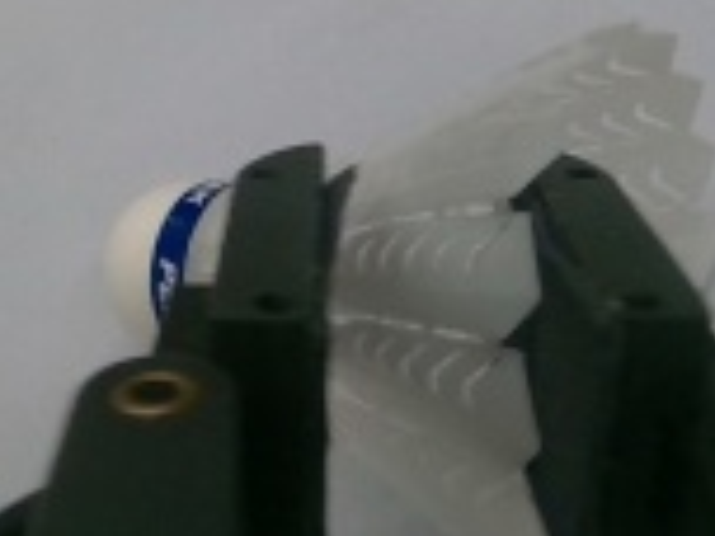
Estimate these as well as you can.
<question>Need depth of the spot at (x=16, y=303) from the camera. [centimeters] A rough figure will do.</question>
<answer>17 centimeters</answer>
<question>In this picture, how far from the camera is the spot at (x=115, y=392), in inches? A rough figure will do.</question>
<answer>3 inches</answer>
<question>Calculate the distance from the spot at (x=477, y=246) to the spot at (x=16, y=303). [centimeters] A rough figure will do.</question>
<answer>10 centimeters</answer>
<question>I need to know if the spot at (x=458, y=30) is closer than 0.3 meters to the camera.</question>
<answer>Yep</answer>
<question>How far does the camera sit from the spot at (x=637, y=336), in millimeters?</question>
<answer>76 millimeters</answer>
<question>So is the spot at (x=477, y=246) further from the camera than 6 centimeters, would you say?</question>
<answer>Yep</answer>
